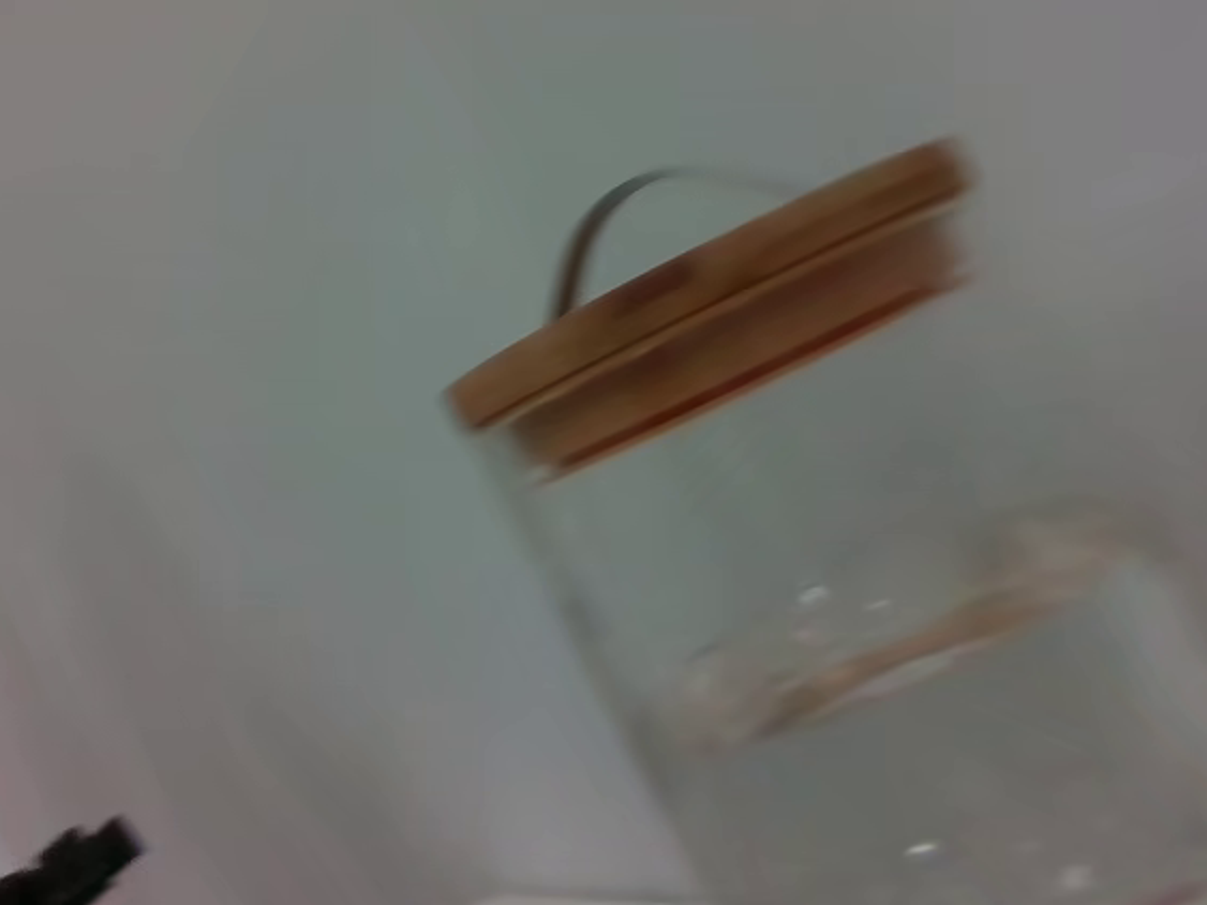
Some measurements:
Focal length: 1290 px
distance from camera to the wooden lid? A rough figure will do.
about 286 mm
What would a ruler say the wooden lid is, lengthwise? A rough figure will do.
about 119 mm
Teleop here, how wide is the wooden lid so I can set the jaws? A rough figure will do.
about 33 mm
